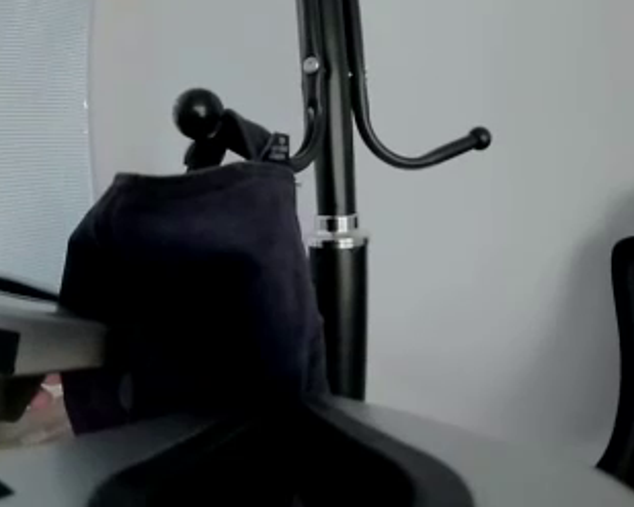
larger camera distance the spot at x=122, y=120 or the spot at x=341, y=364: the spot at x=122, y=120
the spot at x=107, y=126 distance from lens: 1.404 m
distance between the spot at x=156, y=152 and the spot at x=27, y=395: 1.557 m
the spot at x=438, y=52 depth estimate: 0.687 m
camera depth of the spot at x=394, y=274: 0.899 m
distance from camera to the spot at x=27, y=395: 0.114 m
